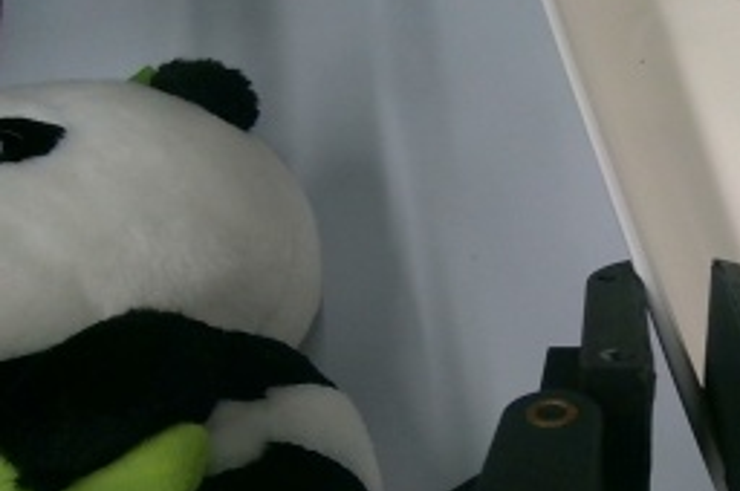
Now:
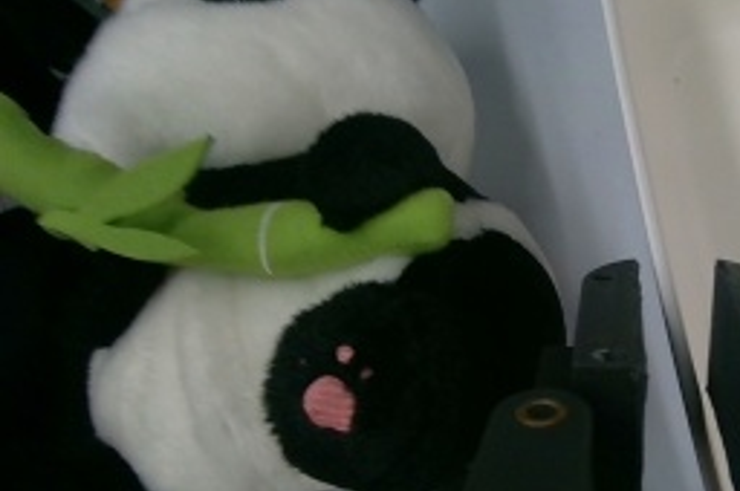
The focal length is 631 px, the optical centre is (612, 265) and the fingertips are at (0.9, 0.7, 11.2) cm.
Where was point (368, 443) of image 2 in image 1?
out of view
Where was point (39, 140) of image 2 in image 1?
out of view
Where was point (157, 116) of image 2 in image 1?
out of view
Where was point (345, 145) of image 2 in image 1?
[43, 397]
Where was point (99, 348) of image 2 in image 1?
out of view
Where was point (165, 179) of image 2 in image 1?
out of view
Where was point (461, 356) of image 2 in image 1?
out of view
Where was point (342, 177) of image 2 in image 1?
[38, 436]
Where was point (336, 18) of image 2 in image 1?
[113, 179]
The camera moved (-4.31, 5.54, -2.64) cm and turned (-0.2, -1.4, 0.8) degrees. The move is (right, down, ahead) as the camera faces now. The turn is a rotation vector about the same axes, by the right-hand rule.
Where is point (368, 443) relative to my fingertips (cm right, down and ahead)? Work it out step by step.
Match in image 1: out of view, so can't triangulate
Depth by eye ≈ 12.3 cm
Right of the camera = (x - centre x) * depth / focal length = (368 - 612) * 12.3 / 631 = -4.8 cm
Down from the camera = (y - centre y) * depth / focal length = (443 - 265) * 12.3 / 631 = 3.5 cm
Offset = (right, down, depth) - fingertips = (-4.8, 3.5, 12.3) - (0.9, 0.7, 11.2) = (-5.7, 2.8, 1.1) cm
Would the fingertips close on that exact spot? no
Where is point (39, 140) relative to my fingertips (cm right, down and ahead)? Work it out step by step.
Match in image 1: out of view, so can't triangulate
Depth by eye ≈ 14.6 cm
Right of the camera = (x - centre x) * depth / focal length = (39 - 612) * 14.6 / 631 = -13.3 cm
Down from the camera = (y - centre y) * depth / focal length = (140 - 265) * 14.6 / 631 = -2.9 cm
Offset = (right, down, depth) - fingertips = (-13.3, -2.9, 14.6) - (0.9, 0.7, 11.2) = (-14.2, -3.6, 3.4) cm
Would the fingertips close on that exact spot? no
